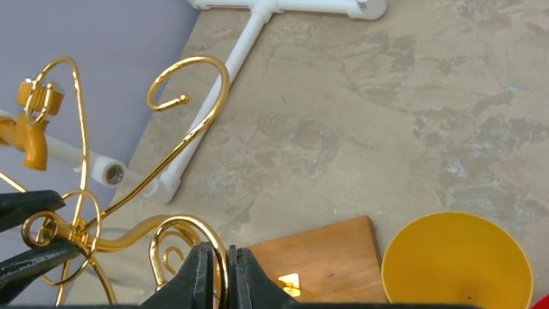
[request] Forward gap along the approach axis between gripper tips and the orange tap at [17, 133]? Use inches.
[reply] 7.6 inches
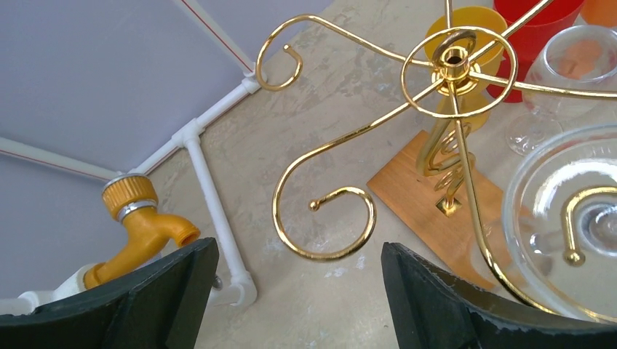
[request] Forward gap along the approach axis between gripper tips and the gold rack at [457, 75]? Use inches.
[reply] 2.5 inches
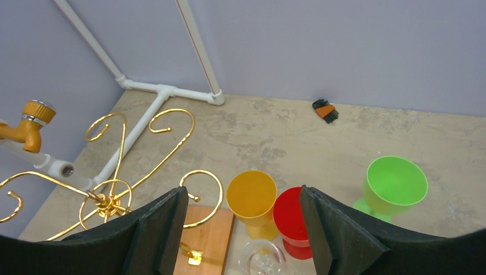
[request] Forward gap along the approach axis between gripper tips and the yellow tap at [39, 111]? Use inches.
[reply] 8.4 inches
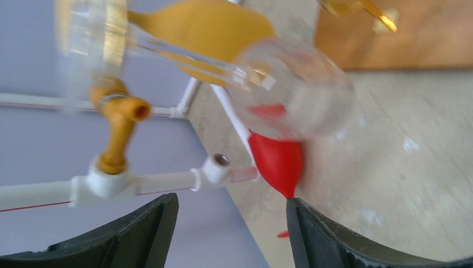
[request] Forward gap along the approach axis between gripper tips and the orange tap at [124, 108]? Use inches.
[reply] 3.0 inches
